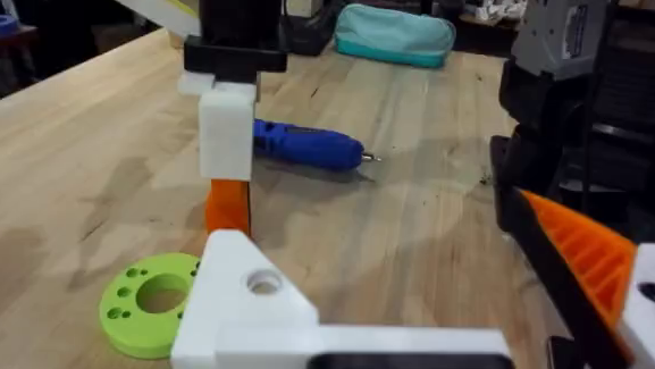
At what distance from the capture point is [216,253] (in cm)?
11.6

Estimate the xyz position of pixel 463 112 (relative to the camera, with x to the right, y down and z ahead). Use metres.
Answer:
(0.216, -0.114, 0.662)

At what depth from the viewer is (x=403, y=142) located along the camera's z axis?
0.572 metres

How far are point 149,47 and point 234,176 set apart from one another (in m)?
0.681

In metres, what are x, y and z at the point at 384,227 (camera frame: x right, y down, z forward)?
(0.058, 0.044, 0.427)

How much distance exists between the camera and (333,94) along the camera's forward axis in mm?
687

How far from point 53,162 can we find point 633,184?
662 millimetres

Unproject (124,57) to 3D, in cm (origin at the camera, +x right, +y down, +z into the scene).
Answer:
(-38.1, -23.8, 76.3)

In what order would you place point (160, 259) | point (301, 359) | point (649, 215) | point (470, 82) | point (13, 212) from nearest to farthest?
point (301, 359)
point (160, 259)
point (13, 212)
point (649, 215)
point (470, 82)

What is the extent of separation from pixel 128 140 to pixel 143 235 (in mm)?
191

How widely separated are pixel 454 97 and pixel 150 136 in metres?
0.489

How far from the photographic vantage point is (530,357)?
1.048 feet

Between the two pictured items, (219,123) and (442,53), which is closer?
(219,123)

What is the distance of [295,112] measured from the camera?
623mm

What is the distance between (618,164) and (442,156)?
19.3 cm

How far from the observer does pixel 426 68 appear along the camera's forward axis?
0.816 m

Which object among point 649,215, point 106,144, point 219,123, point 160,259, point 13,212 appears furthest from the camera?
point 106,144

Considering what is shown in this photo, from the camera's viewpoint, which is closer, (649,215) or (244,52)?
(244,52)

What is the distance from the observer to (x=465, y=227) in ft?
1.430

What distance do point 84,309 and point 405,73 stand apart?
0.653 m

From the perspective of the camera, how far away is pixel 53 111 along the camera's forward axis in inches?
22.79

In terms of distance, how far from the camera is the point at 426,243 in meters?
0.412

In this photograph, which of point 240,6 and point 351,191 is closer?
point 240,6
